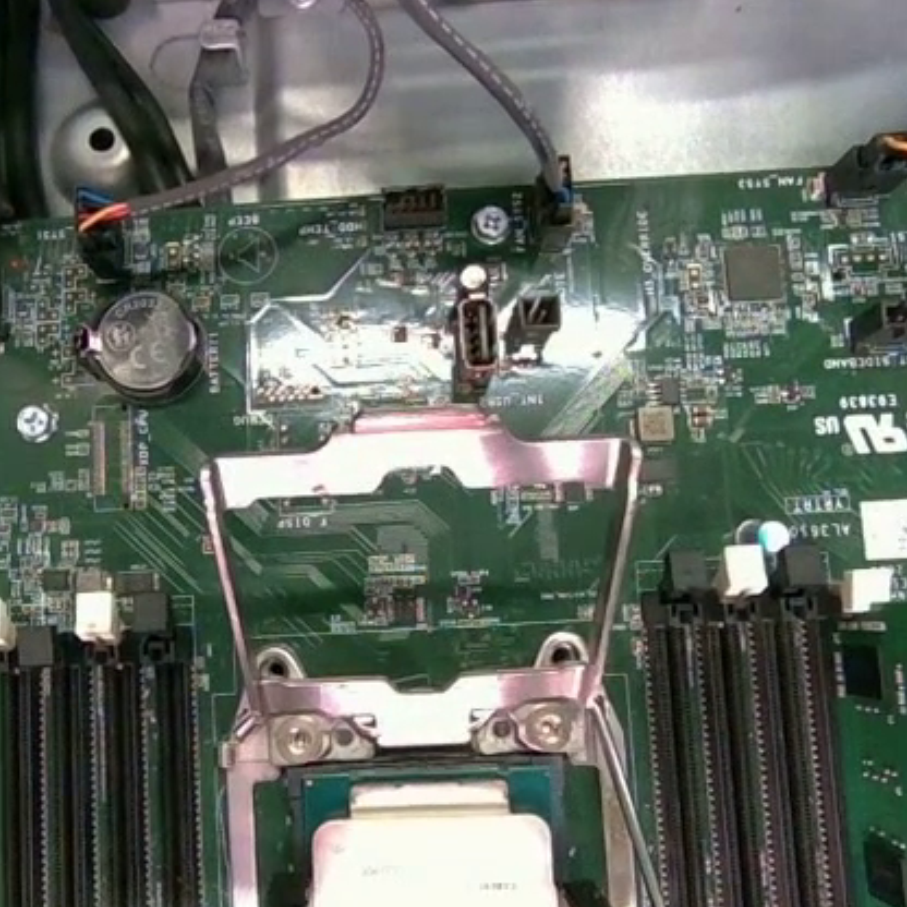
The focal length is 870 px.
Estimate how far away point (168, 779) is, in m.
0.17
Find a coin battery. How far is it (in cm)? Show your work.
Position in the image: (142, 343)
Edge pixels: (108, 308), (185, 391)
Span in the image = √((185 - 108)² + (391 - 308)²) = 113 px
Real span ≈ 2.3 cm
Depth = focal length × real span / span in the image = 870 × 2.3 / 113 = 17.7 cm
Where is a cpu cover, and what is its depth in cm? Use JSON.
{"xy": [413, 463], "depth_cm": 12.1}
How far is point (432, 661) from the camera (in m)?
0.17
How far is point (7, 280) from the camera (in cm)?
17.9
